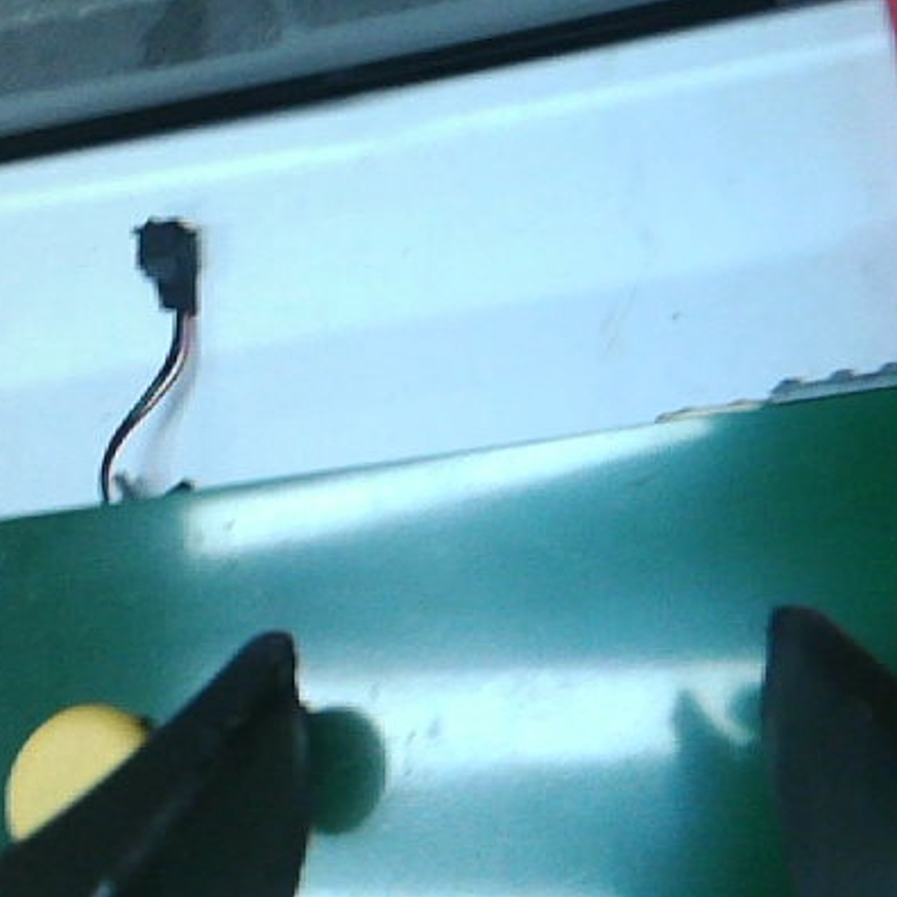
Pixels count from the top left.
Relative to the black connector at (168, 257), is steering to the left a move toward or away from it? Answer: toward
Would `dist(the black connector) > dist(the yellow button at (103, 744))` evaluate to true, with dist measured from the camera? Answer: yes
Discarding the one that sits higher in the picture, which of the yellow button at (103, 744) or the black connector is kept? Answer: the yellow button
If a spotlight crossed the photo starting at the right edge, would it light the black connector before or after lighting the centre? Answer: after
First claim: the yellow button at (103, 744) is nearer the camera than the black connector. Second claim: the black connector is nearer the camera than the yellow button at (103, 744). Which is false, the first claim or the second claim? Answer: the second claim
